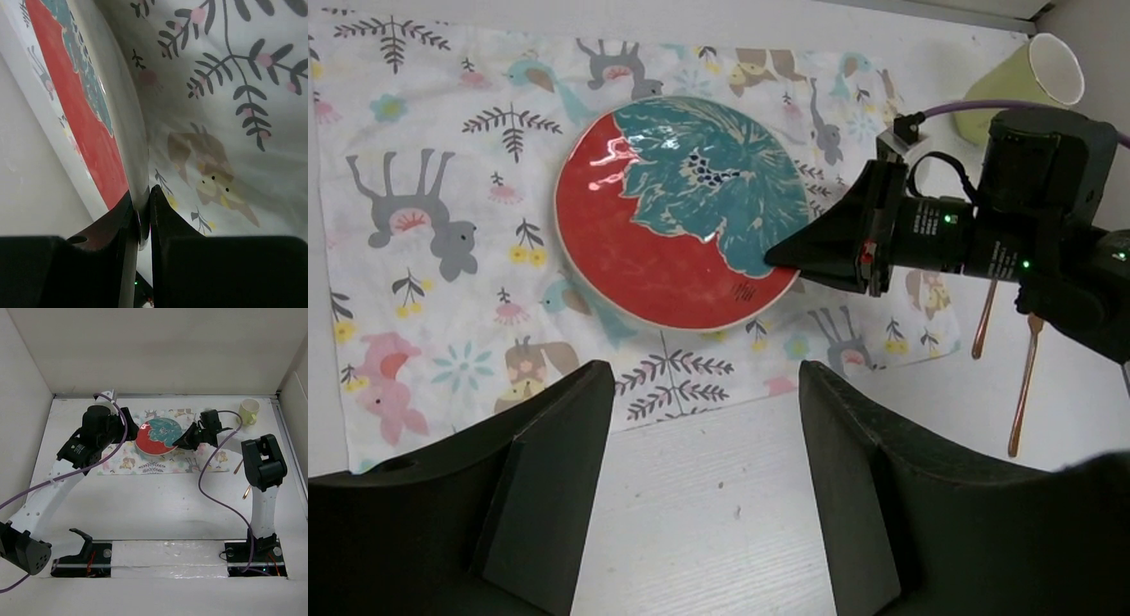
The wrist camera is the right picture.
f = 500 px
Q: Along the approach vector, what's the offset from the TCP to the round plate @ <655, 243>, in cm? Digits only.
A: 23.6
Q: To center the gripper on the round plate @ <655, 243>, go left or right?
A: left
